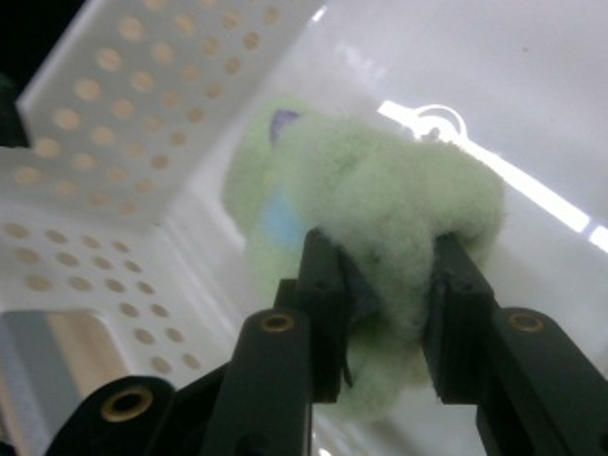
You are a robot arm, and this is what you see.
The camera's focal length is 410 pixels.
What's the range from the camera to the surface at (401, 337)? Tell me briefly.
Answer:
8.4 cm from the camera.
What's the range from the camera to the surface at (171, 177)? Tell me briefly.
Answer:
22.6 cm from the camera.
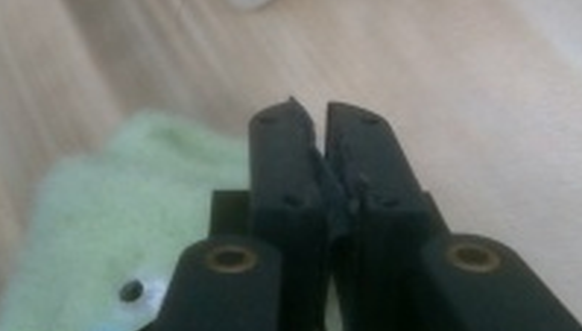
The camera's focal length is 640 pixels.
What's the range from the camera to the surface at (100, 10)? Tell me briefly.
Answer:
17.6 cm from the camera.
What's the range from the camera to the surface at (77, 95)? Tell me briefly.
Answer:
17.0 cm from the camera.
